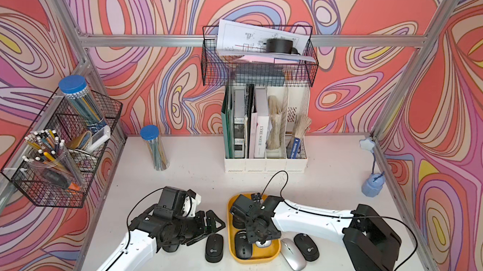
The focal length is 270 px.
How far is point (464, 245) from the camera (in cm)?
78.8
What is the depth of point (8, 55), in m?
0.645
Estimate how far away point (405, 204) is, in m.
1.054
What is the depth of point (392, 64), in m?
1.001
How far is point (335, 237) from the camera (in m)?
0.514
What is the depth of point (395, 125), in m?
1.125
